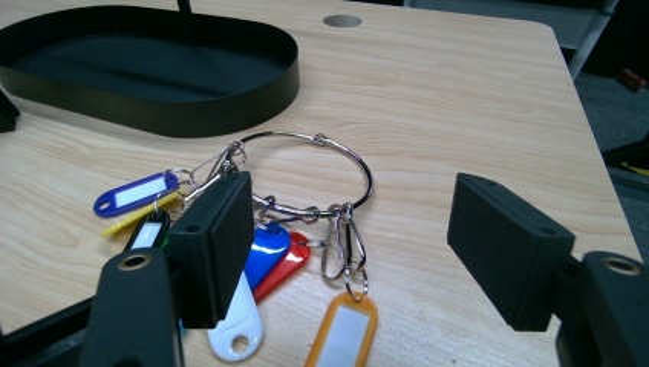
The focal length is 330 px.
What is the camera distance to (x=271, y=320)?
0.475ft

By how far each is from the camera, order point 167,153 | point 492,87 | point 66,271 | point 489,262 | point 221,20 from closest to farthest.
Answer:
point 489,262, point 66,271, point 167,153, point 492,87, point 221,20

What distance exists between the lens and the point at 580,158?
225 millimetres

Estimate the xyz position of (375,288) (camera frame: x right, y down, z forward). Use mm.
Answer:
(24, 49, 156)

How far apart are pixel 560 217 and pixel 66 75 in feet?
1.358

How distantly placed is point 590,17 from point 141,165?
172.3 cm

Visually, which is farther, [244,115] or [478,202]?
[244,115]

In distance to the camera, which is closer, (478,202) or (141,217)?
(478,202)

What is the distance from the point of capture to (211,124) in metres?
0.234

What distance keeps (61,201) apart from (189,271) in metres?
0.180

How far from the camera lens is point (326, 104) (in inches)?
10.80

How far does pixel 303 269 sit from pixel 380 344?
0.049 m

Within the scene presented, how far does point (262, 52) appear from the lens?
0.337 meters

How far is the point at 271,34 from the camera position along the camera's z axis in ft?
1.045

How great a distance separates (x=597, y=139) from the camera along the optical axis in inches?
52.82

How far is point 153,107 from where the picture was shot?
0.225 m

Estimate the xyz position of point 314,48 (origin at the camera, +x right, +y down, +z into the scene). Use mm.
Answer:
(-10, -146, 359)

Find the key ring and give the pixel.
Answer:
[306,173]
